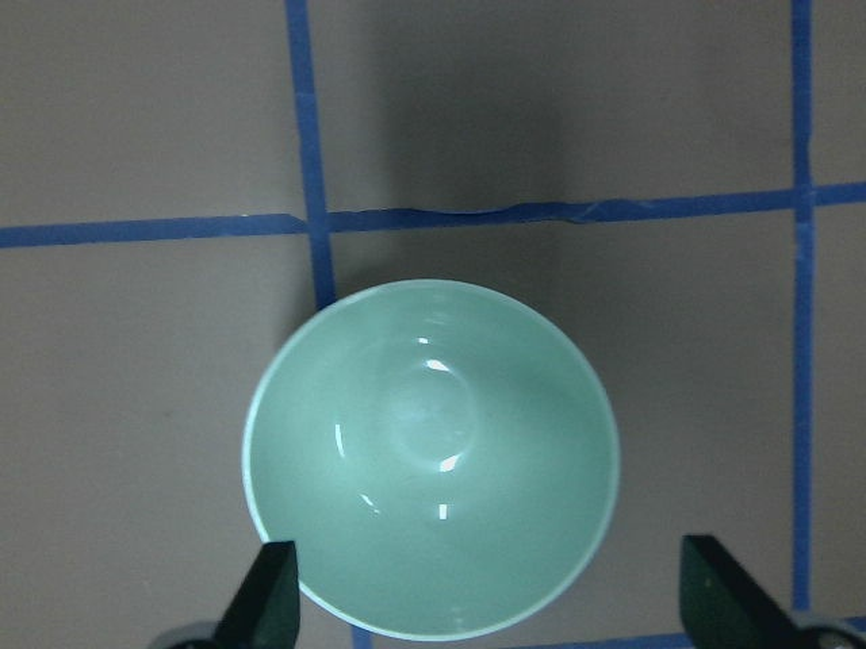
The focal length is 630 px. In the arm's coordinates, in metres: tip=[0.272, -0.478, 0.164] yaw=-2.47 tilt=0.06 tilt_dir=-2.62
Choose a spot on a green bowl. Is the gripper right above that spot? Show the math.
Green bowl: at (430, 442)
Going straight down, the gripper lands at: (447, 409)
Gap right in the image ≈ -0.009 m
Gap up in the image ≈ -0.017 m
Image right, in the arm's axes = (cos(yaw), sin(yaw)) = (cos(-2.47), sin(-2.47)) = (-0.783, -0.622)
Image up, in the arm's axes = (-sin(yaw), cos(yaw)) = (0.622, -0.783)
Move = gap right * image right + gap up * image up = -0.009 * (-0.783, -0.622) + (-0.017) * (0.622, -0.783) = (-0.004, 0.019) m
Goal = tip + move = (0.272, -0.478) + (-0.004, 0.019) = (0.268, -0.459) m
Distance to move = sqrt((-0.004)^2 + 0.019^2) = 0.019 m
Lined up (within 0.02 m)? 0.019 < 0.02, so yes
